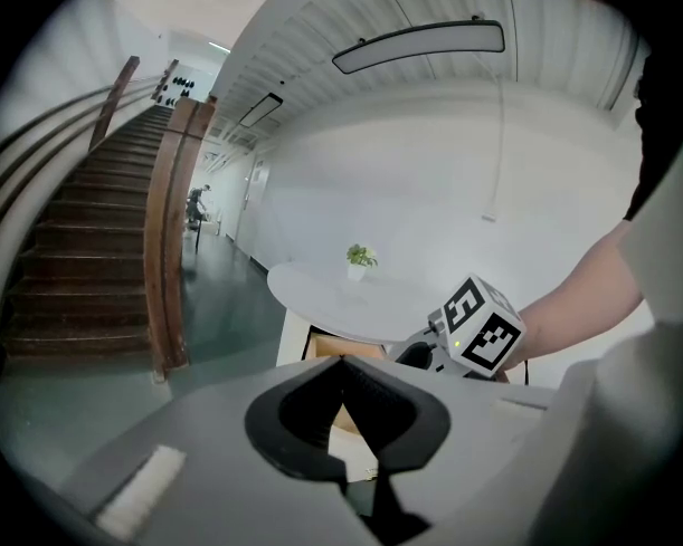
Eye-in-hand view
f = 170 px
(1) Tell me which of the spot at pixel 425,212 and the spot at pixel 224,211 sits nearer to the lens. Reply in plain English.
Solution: The spot at pixel 425,212 is in front.
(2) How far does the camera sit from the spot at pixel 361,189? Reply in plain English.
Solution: The spot at pixel 361,189 sits about 56.0 inches away.
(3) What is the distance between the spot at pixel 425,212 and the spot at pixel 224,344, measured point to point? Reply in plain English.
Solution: The distance is about 67.8 inches.
